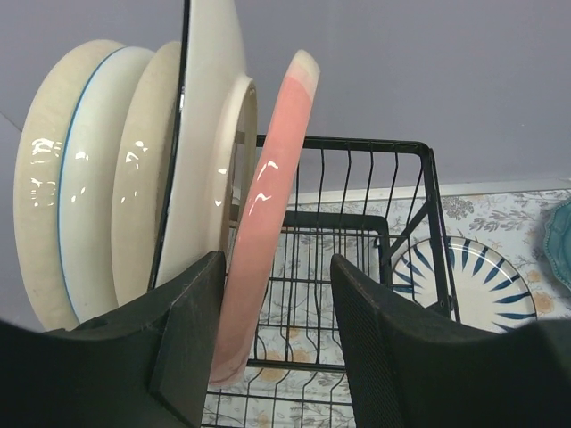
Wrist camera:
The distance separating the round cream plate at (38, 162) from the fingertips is 10.3 centimetres.
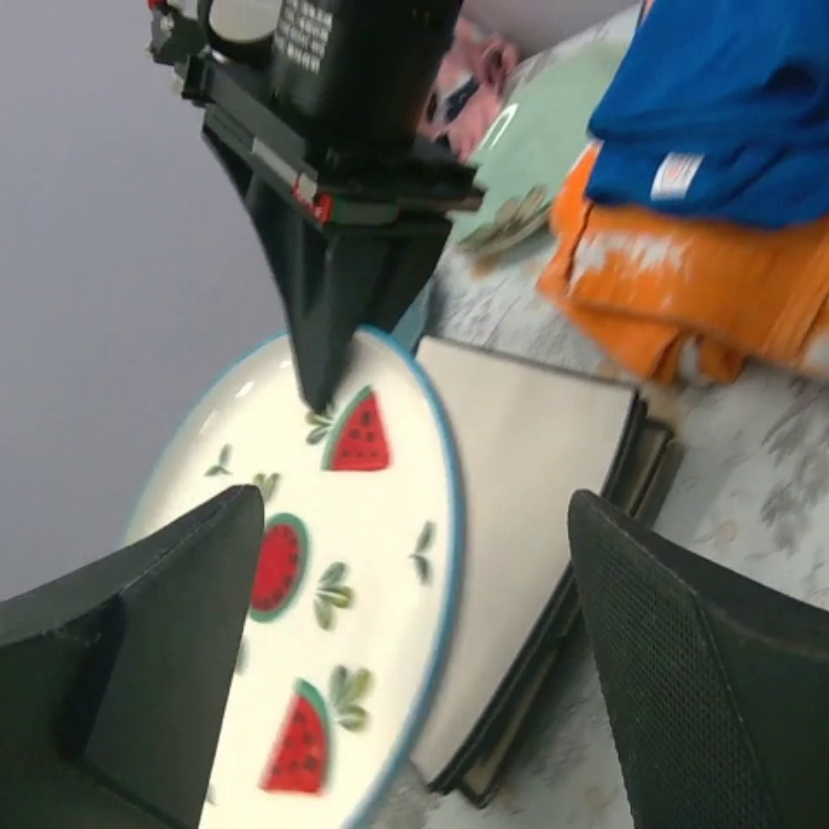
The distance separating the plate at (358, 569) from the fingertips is 8.1 centimetres.
